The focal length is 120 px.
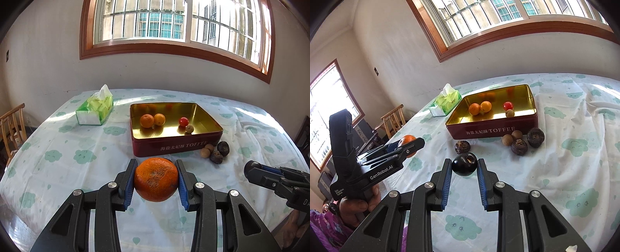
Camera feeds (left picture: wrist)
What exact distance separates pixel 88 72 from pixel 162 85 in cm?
55.7

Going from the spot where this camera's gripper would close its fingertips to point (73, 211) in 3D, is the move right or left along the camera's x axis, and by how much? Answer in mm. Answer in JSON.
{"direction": "left", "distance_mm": 49}

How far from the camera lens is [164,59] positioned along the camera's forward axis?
65.1 centimetres

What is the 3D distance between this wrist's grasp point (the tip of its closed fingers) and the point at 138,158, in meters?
0.135

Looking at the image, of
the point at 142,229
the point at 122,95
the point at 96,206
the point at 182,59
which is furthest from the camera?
the point at 182,59

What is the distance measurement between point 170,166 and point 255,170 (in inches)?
4.09

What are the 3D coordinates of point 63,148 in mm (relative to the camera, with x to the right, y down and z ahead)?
(-256, 46, 254)

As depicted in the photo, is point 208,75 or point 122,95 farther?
point 208,75

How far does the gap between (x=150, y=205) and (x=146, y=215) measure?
0.064 ft

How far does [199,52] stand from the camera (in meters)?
0.591

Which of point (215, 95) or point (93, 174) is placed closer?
point (93, 174)

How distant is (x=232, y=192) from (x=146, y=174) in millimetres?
70

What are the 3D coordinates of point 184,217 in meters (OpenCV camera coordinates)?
(0.048, 0.143, 0.157)

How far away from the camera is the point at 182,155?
27.3 centimetres

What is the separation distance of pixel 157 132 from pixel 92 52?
75.0 centimetres

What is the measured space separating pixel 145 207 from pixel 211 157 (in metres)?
0.182

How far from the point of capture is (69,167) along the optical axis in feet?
0.693

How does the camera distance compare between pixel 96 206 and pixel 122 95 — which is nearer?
pixel 96 206

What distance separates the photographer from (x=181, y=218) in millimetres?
156

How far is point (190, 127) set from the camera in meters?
0.330

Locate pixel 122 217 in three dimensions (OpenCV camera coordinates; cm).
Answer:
(-5.3, 13.9, 15.1)

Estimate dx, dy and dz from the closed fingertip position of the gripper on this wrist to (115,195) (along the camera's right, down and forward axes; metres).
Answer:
(-0.028, 0.010, -0.059)

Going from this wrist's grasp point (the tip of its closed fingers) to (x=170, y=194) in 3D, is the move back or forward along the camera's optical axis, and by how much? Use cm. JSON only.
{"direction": "back", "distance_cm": 4.0}

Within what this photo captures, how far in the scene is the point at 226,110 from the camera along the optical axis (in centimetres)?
49.9

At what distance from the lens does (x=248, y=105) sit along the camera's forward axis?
2.110 ft

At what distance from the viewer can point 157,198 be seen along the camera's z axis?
87 mm

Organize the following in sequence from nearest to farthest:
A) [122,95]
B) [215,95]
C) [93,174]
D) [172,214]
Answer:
[172,214]
[93,174]
[122,95]
[215,95]
